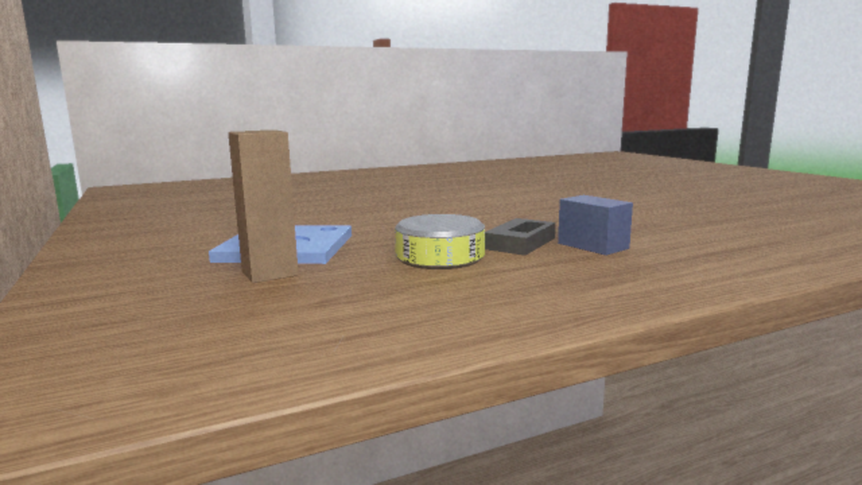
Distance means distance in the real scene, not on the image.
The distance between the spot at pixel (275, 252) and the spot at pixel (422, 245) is 12.6 centimetres.
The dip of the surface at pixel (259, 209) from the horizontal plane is 90°.
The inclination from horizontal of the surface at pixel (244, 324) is 0°.
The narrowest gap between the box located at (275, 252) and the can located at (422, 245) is 9.2 centimetres.
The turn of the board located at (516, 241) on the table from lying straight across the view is 58°.
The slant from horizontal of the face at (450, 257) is 90°.
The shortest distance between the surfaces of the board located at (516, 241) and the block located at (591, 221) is 1.1 centimetres.
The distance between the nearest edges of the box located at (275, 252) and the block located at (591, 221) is 26.6 centimetres.
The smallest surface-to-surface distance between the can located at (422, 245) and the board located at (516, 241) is 1.0 centimetres.
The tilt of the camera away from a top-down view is 76°.
